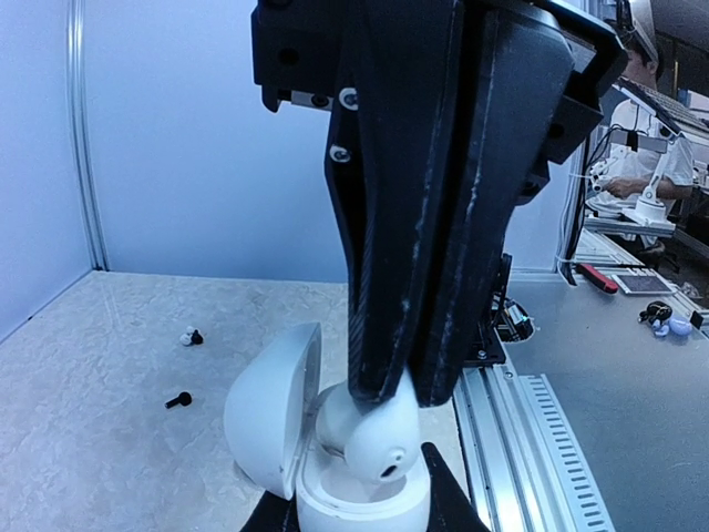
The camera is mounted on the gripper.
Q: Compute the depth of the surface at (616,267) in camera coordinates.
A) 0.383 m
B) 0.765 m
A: B) 0.765 m
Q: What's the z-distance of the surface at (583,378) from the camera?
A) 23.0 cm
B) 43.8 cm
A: B) 43.8 cm
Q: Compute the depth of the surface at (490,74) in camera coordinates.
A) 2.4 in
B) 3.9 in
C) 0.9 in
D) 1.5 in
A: A) 2.4 in
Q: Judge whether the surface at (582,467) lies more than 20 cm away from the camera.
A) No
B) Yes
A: B) Yes
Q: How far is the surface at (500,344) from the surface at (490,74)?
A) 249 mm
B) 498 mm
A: B) 498 mm
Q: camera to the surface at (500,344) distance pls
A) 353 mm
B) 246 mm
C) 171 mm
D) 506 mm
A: D) 506 mm
